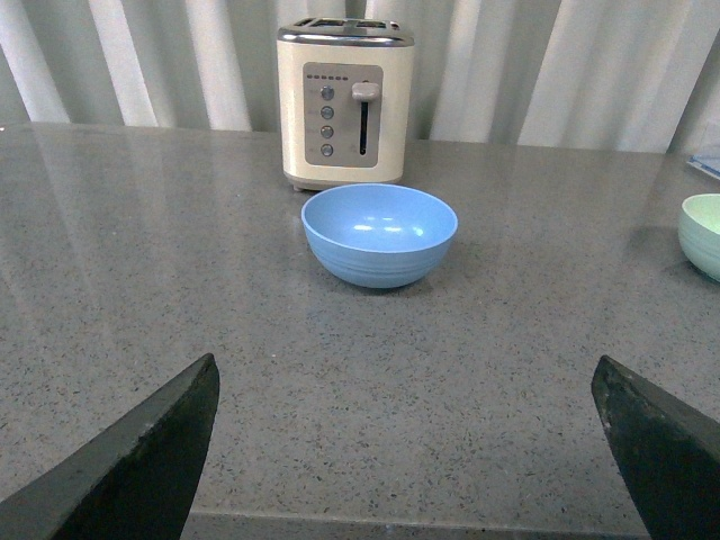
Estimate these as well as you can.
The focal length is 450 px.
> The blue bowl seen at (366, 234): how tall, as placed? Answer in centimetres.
5.6
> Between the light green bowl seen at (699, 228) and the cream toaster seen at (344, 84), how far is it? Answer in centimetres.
36.5
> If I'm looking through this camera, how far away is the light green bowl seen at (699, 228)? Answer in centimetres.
40.0
